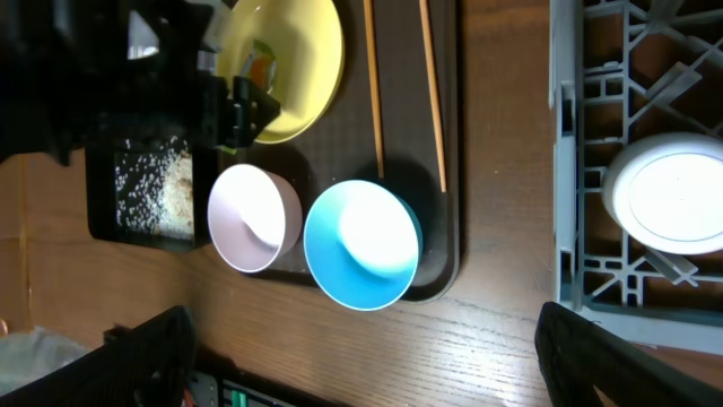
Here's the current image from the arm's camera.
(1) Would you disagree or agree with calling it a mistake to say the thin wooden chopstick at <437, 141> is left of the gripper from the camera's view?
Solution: Agree.
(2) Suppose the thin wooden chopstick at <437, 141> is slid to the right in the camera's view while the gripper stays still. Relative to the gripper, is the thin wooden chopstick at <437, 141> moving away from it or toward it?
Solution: Away from it.
